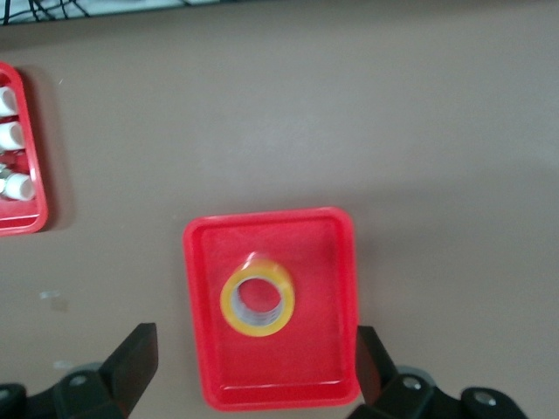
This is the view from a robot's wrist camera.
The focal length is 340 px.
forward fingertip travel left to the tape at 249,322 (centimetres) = 35
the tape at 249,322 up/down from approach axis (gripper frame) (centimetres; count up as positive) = -16
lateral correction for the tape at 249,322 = left
